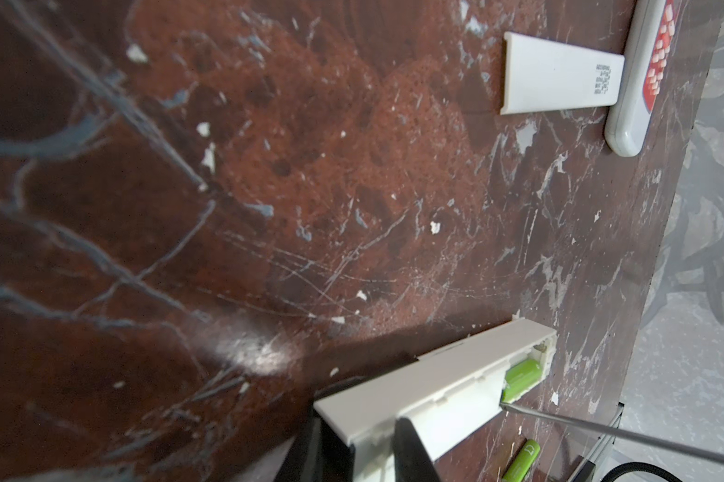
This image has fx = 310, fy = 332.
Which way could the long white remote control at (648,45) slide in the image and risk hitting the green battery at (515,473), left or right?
left

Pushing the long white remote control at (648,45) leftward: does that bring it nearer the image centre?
yes

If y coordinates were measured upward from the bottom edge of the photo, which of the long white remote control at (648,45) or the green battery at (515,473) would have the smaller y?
the green battery

